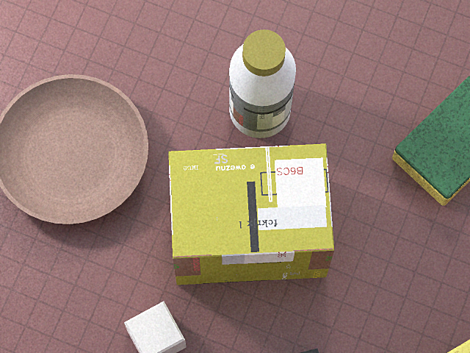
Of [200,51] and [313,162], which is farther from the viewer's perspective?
[200,51]

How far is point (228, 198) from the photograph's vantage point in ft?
3.214

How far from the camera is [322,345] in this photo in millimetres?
1034

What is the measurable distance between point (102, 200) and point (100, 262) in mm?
47

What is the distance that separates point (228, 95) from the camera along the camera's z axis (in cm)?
109.1

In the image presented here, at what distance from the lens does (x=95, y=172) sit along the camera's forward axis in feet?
3.504

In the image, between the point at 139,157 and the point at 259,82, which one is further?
the point at 139,157

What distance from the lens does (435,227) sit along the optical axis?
106.1 centimetres

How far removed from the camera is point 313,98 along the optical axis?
1.091 m

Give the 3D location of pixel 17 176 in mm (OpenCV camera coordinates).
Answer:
(-165, 0, 1062)

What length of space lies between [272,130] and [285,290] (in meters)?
0.123

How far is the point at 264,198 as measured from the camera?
3.214 ft

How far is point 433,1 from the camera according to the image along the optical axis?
3.661ft

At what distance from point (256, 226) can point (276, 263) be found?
3.9 cm

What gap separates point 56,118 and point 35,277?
0.125 meters

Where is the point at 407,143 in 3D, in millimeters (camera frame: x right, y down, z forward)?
(130, -25, 1054)
